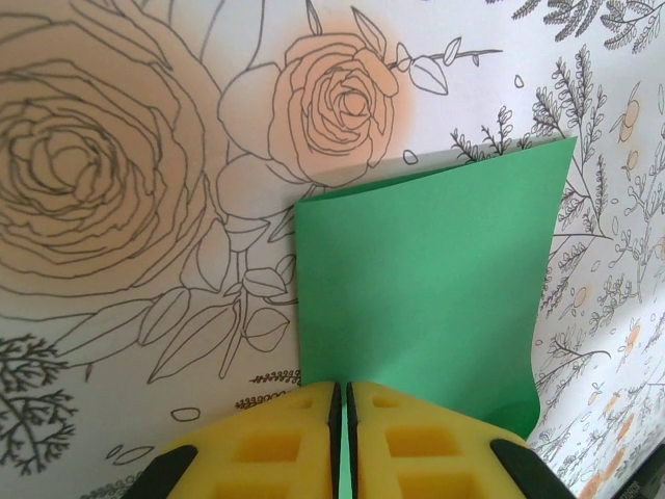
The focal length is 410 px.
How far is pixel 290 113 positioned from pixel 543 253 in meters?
0.10

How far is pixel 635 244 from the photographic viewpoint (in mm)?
178

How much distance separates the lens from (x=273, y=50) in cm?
6.1

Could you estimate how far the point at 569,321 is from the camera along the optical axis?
0.16 meters

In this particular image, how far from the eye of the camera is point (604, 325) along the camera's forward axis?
0.19m

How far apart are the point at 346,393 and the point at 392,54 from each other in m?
0.07

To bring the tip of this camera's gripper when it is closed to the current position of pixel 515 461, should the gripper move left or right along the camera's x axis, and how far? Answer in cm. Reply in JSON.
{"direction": "right", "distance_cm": 2.4}

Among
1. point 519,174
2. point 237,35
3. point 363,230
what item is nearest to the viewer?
point 237,35

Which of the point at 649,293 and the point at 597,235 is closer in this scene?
the point at 597,235

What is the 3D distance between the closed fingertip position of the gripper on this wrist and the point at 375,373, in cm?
1.0

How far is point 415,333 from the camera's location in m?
0.10

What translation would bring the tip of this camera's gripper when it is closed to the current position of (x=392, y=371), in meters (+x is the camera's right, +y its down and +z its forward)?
(0.012, -0.004, 0.007)

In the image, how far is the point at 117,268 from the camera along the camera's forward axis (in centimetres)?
5.9

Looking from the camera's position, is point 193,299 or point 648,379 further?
point 648,379

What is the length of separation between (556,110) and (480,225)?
0.131ft

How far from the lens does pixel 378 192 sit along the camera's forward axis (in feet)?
0.26

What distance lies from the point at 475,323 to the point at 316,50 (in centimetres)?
8.6

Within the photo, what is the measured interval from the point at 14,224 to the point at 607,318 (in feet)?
0.72

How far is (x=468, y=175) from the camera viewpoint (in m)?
0.09

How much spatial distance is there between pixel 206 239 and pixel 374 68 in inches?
1.67

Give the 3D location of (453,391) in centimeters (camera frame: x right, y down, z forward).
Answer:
(3.6, 4.3, 12.2)

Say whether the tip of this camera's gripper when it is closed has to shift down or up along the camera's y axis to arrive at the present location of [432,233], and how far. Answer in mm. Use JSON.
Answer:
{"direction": "up", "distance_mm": 38}

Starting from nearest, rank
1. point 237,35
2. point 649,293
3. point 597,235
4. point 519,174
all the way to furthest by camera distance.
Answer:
point 237,35 < point 519,174 < point 597,235 < point 649,293

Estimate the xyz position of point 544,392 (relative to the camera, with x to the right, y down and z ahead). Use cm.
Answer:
(8.9, 6.1, 17.2)

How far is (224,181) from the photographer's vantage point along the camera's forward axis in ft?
0.21

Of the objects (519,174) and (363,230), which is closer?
(363,230)

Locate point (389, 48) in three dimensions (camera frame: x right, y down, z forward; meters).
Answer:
(0.010, -0.037, 0.073)
